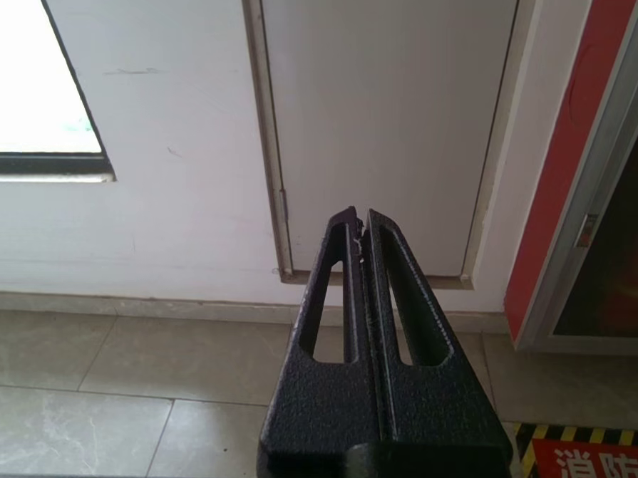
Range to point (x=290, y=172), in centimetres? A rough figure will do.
Point (x=290, y=172) sits about 119 centimetres away.
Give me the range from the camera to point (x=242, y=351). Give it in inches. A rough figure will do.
Somewhere near 56 inches.
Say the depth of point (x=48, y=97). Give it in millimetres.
It's 1155 millimetres away.
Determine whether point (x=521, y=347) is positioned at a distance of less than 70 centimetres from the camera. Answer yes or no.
no
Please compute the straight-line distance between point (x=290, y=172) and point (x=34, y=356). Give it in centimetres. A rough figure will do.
Just about 101 centimetres.
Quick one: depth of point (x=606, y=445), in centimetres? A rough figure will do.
Roughly 116 centimetres.
